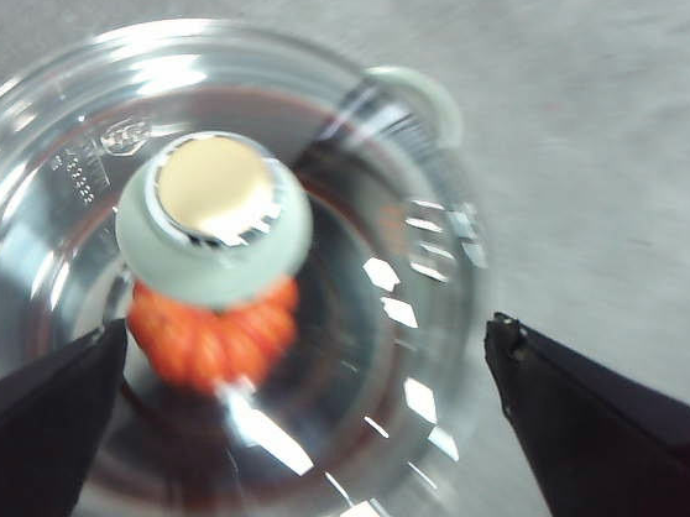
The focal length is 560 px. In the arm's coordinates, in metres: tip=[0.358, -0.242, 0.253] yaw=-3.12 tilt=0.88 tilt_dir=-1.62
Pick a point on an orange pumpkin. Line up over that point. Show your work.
Orange pumpkin: at (208, 340)
Spot straight below the gripper: (277, 462)
Offset right in the picture ≈ -0.036 m
Offset up in the picture ≈ 0.040 m
Picture right, in the arm's axes = (cos(yaw), sin(yaw)) = (cos(-3.12), sin(-3.12)) = (-1.000, -0.022)
Picture up, in the arm's axes = (-sin(yaw), cos(yaw)) = (0.022, -1.000)
Move = offset right × picture right + offset up × picture up = -0.036 × (-1.000, -0.022) + 0.040 × (0.022, -1.000) = (0.037, -0.039) m
Goal = tip + move = (0.358, -0.242) + (0.037, -0.039) = (0.395, -0.281) m
Length of the move = √(0.037² + (-0.039)²) = 0.054 m
Lined up to begin with (within 0.02 m)? 0.054 ≥ 0.02, so no
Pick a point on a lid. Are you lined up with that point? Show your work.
Lid: at (27, 231)
Spot straight below the gripper: (277, 462)
Offset right in the picture ≈ -0.120 m
Offset up in the picture ≈ 0.082 m
Picture right, in the arm's axes = (cos(yaw), sin(yaw)) = (cos(-3.12), sin(-3.12)) = (-1.000, -0.022)
Picture up, in the arm's axes = (-sin(yaw), cos(yaw)) = (0.022, -1.000)
Move = offset right × picture right + offset up × picture up = -0.120 × (-1.000, -0.022) + 0.082 × (0.022, -1.000) = (0.122, -0.079) m
Goal = tip + move = (0.358, -0.242) + (0.122, -0.079) = (0.480, -0.321) m
Length of the move = √(0.122² + (-0.079)²) = 0.145 m
Lined up (within 0.02 m)? 0.145 ≥ 0.02, so no
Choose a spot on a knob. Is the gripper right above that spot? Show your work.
Knob: at (215, 231)
Spot straight below the gripper: (277, 462)
Offset right in the picture ≈ -0.028 m
Offset up in the picture ≈ 0.048 m
Picture right, in the arm's axes = (cos(yaw), sin(yaw)) = (cos(-3.12), sin(-3.12)) = (-1.000, -0.022)
Picture up, in the arm's axes = (-sin(yaw), cos(yaw)) = (0.022, -1.000)
Move = offset right × picture right + offset up × picture up = -0.028 × (-1.000, -0.022) + 0.048 × (0.022, -1.000) = (0.029, -0.047) m
Goal = tip + move = (0.358, -0.242) + (0.029, -0.047) = (0.387, -0.289) m
Length of the move = √(0.029² + (-0.047)²) = 0.055 m
Lined up (within 0.02 m)? 0.055 ≥ 0.02, so no
